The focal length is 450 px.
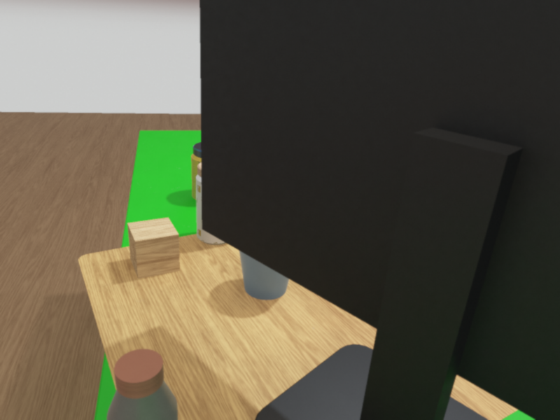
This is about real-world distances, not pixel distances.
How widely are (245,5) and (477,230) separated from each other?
259 mm

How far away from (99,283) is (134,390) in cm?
34.7

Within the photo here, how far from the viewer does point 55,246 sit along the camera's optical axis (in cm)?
211.3

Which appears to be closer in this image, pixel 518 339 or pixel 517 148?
pixel 517 148

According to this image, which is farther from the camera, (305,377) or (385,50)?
(305,377)

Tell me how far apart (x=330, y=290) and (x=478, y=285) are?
0.449ft

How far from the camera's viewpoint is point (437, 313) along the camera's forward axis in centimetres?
28.9

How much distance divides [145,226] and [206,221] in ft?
0.538

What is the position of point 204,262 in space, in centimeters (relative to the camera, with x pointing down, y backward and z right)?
(7.7, -65.1, -11.0)

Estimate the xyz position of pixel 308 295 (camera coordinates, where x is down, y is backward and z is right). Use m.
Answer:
(0.113, -0.593, 0.038)

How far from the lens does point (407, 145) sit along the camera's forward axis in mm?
302

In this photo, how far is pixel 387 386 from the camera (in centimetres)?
33.5

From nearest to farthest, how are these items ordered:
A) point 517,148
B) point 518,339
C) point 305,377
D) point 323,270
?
point 517,148, point 518,339, point 323,270, point 305,377

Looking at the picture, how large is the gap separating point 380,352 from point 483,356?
0.229 feet

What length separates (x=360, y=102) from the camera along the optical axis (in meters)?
0.319

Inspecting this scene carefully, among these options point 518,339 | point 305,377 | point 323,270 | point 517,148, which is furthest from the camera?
point 305,377

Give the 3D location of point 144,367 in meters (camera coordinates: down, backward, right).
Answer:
(0.100, -0.284, -0.086)

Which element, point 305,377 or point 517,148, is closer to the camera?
point 517,148

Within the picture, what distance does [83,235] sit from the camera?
2229 millimetres

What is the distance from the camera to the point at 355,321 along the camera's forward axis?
1.797ft

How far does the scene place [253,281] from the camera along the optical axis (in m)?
0.565

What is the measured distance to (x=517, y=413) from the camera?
0.434 m

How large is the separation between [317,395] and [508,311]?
211mm
